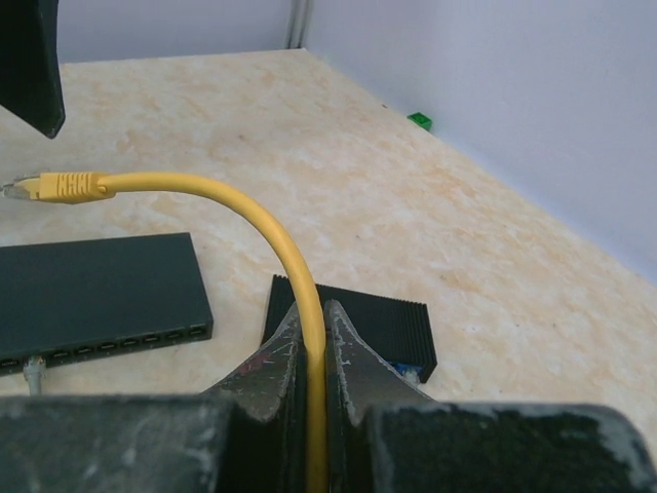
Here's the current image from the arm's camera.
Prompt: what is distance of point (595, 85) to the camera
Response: Around 568mm

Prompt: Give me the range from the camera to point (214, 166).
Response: Around 515mm

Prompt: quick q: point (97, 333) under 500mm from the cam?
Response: Yes

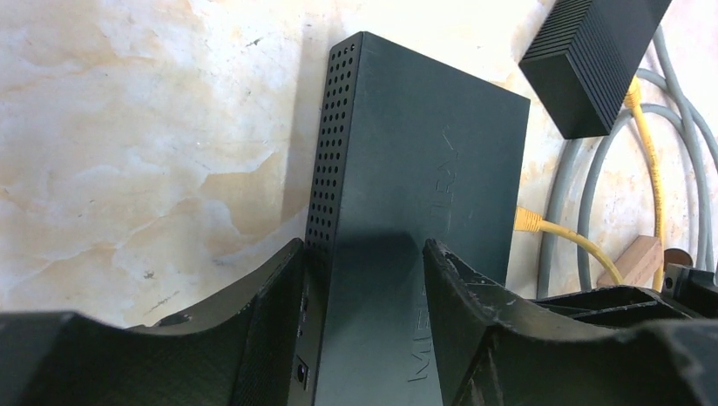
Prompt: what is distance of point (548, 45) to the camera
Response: Around 205mm

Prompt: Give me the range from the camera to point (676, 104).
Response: Around 312mm

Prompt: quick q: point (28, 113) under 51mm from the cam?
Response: No

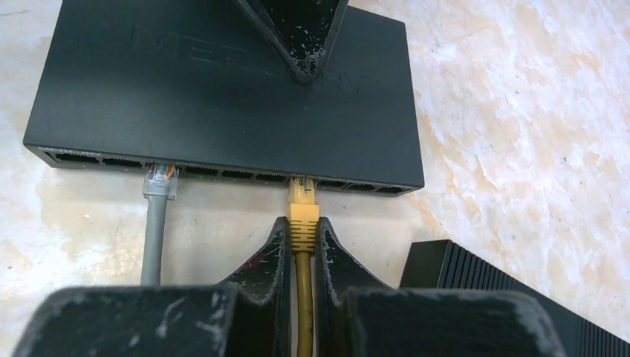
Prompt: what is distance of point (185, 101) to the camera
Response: Around 124mm

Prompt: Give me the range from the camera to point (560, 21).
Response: Around 301mm

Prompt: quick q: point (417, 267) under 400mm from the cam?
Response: Yes

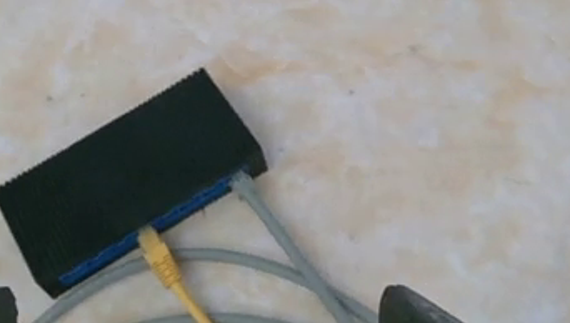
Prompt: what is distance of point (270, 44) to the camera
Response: Around 453mm

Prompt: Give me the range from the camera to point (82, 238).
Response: Around 372mm

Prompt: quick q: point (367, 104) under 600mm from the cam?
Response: Yes

